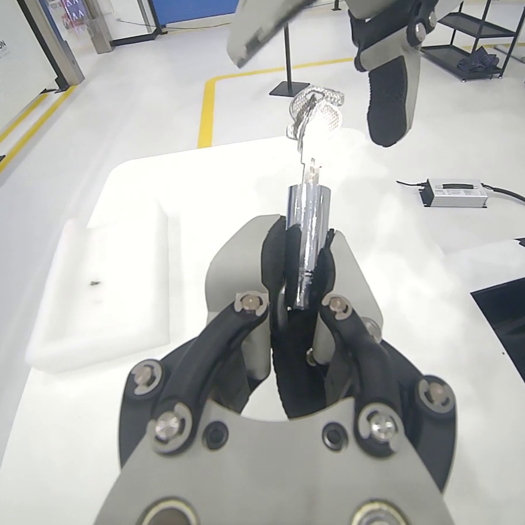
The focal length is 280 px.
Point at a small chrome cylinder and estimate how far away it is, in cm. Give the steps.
Pixel: (309, 200)
Edges: (301, 309), (310, 183)
Size in pixels = √((310 − 301)² + (309 − 183)²) = 126 px
Real size ≈ 5.1 cm
Distance from the camera = focal length × real size ÷ size in pixels = 280 × 5.1 ÷ 126 = 11.3 cm
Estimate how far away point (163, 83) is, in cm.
279.3
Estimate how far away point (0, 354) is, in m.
1.021
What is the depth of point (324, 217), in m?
0.114
